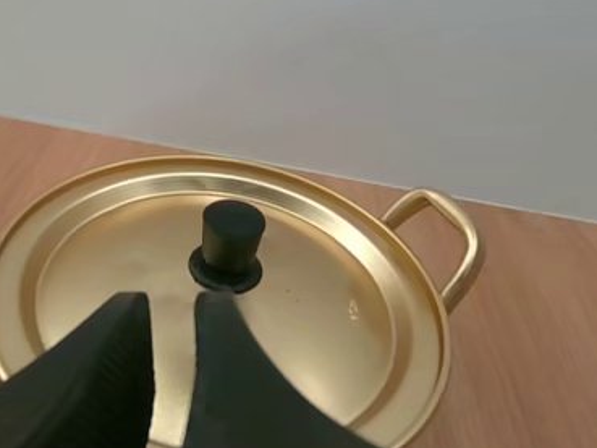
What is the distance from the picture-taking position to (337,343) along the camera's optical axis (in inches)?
8.69

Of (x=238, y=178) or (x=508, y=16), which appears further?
(x=508, y=16)

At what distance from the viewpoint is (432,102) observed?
416mm

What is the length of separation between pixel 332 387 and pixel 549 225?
0.996ft

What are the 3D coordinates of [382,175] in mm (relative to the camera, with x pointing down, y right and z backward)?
(-35, 58, -449)

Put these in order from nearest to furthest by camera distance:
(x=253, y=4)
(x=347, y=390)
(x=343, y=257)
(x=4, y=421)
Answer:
1. (x=4, y=421)
2. (x=347, y=390)
3. (x=343, y=257)
4. (x=253, y=4)

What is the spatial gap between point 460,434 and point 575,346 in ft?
0.343

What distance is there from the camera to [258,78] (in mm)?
405

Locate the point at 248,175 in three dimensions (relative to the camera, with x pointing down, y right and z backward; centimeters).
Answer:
(-2.2, -2.3, -28.6)

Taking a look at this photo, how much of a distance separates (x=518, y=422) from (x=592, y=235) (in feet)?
0.666

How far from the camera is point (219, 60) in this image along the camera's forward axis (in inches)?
15.61

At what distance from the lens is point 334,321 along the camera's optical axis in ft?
0.753

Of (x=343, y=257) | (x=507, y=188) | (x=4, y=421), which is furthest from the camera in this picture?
(x=507, y=188)

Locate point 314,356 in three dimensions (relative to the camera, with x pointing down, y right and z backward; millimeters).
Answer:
(43, 5, -213)

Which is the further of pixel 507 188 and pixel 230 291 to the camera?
pixel 507 188

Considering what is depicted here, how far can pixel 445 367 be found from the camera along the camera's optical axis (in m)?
0.218

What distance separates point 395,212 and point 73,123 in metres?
0.250

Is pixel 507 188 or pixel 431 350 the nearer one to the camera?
pixel 431 350

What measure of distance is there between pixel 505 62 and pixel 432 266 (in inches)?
5.40

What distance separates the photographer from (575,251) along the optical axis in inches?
17.11

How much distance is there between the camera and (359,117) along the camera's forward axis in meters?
0.422

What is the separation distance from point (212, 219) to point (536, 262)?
10.59 inches

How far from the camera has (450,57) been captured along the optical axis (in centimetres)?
39.7
